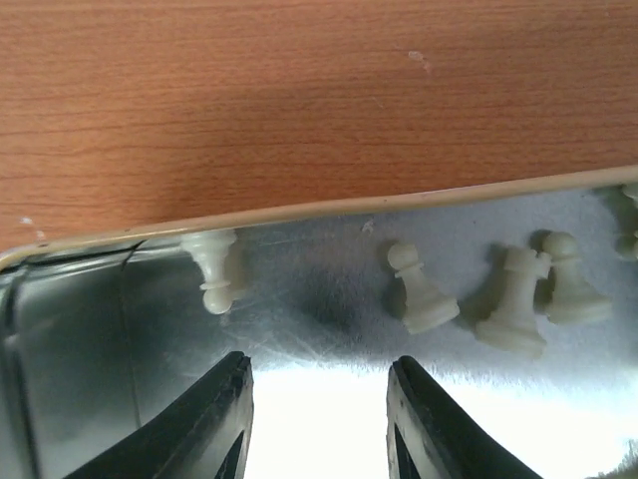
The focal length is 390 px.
Q: Compare the depth of pixel <629, 163> and pixel <409, 455>; which is closer to the camera?
A: pixel <409, 455>
Q: Depth estimate for pixel <26, 185>, please. Use inches.
A: 5.0
Q: Measure how far pixel <26, 185> and pixel <409, 455> are from each other. Use inches.
A: 5.5
Q: What depth does the camera see pixel <175, 100> at (inches)?
A: 4.8
